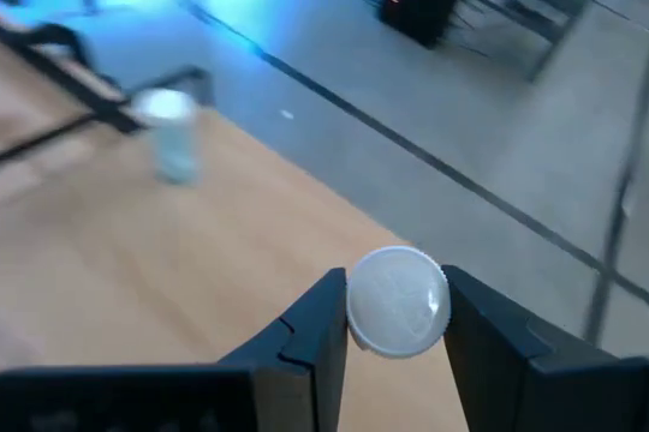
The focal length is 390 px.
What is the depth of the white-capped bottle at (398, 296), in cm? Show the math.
Actual size ≈ 2.6 cm
Edge pixels: (398, 245), (398, 358)
Apparent size = 358 - 245 = 113 px
Distance from the camera = focal length · actual size / apparent size = 390 · 2.6 / 113 = 9.0 cm
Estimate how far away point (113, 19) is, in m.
1.93
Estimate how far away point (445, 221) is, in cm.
170.7
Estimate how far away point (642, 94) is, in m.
3.00
